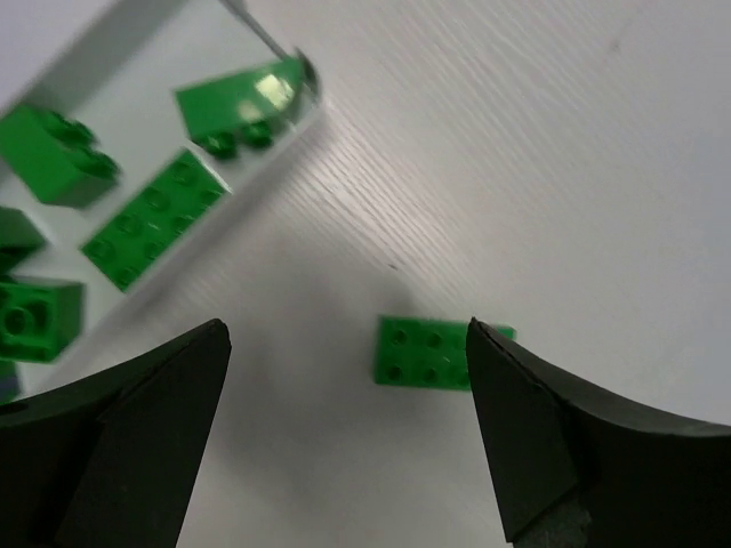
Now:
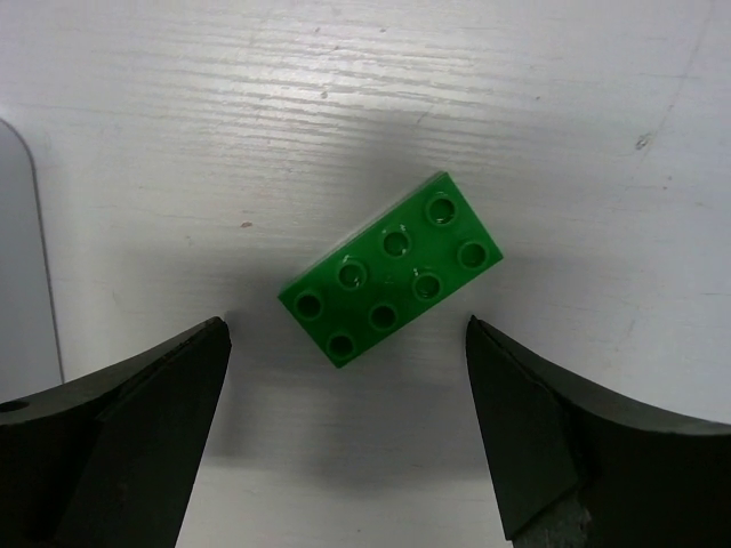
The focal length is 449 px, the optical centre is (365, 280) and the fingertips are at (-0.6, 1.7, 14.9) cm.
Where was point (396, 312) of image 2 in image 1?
[440, 378]
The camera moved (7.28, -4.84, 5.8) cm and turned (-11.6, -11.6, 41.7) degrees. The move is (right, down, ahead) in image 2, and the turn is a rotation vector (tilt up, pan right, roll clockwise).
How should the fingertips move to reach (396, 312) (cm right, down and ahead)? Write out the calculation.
Same point in image 1: (440, 378)
Lens distortion: small
With the camera's turn undone = (440, 378) rotated by (11.6, 11.6, -41.7) degrees = (547, 185)
Shift in x = 547 - 396 = 151 px
Pixels from centre = 547 - 365 = 182 px
Depth = (focal length * move right - pixels from centre * move ahead) / shift = (449 * 7.28 - 182 * 5.8) / 151 = (3268.72 - 1055.6) / 151 = 2213.12 / 151 = 14.7 cm
Right of the camera = (x - centre x) * depth / focal length = (396 - 365) * 14.7 / 449 = 1.0 cm
Down from the camera = (y - centre y) * depth / focal length = (312 - 280) * 14.7 / 449 = 1.0 cm
From the fingertips = (right, down, depth) - fingertips = (1.0, 1.0, 14.7) - (-0.6, 1.7, 14.9) = (1.6, -0.7, -0.2) cm
Would the fingertips close on that exact spot? yes
